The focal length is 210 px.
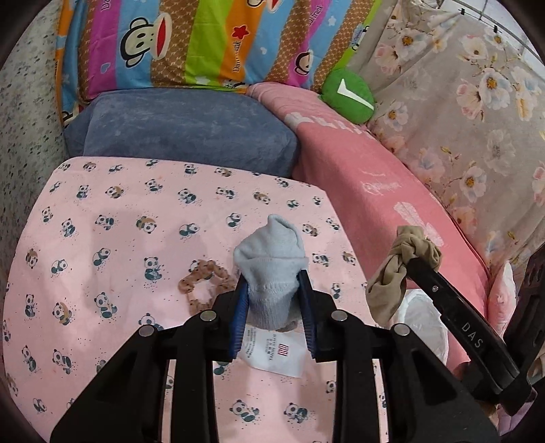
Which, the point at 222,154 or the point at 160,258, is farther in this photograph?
the point at 222,154

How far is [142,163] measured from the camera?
0.357m

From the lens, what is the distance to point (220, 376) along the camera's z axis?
0.648 feet

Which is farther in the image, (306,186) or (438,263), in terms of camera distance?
(306,186)

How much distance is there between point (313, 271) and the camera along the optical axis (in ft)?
1.168

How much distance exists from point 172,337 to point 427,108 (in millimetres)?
1268

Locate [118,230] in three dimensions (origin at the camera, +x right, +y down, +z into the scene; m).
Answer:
(-0.237, 0.015, 0.257)

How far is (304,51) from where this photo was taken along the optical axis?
748 millimetres

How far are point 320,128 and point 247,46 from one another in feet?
1.533

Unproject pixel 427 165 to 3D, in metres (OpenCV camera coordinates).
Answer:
(0.837, -0.302, 0.879)

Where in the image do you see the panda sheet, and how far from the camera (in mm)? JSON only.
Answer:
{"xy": [119, 245], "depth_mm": 245}

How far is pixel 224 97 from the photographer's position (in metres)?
0.762

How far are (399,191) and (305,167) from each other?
0.369 meters

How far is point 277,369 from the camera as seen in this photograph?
22.6cm

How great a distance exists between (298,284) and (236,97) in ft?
2.991

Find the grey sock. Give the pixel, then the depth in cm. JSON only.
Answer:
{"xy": [271, 273], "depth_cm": 11.7}

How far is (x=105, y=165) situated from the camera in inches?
12.46

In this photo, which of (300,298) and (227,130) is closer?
(300,298)

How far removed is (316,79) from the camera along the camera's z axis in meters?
0.965
